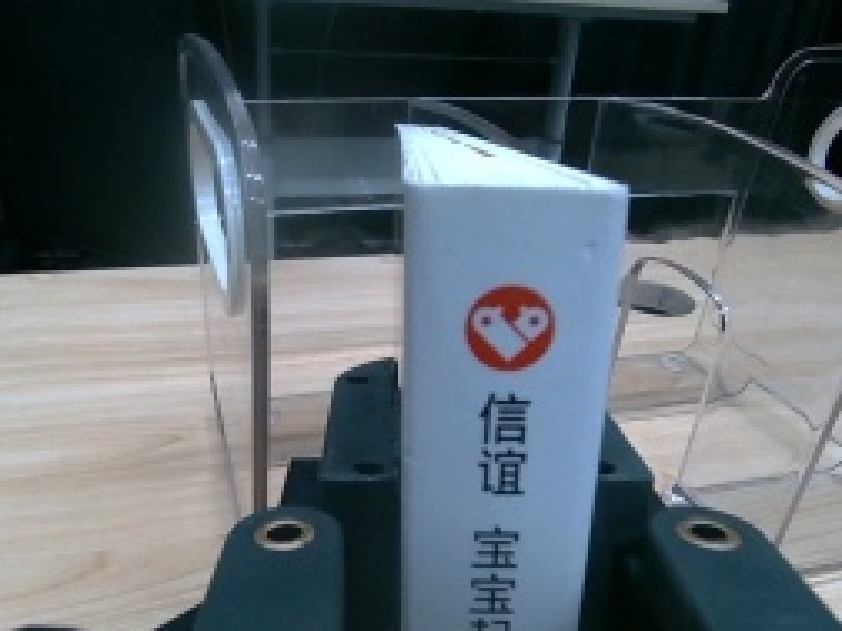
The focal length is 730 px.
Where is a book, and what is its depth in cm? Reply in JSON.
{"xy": [516, 222], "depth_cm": 5.9}
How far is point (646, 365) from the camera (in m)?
0.36
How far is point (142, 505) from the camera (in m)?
0.26
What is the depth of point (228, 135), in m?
0.15
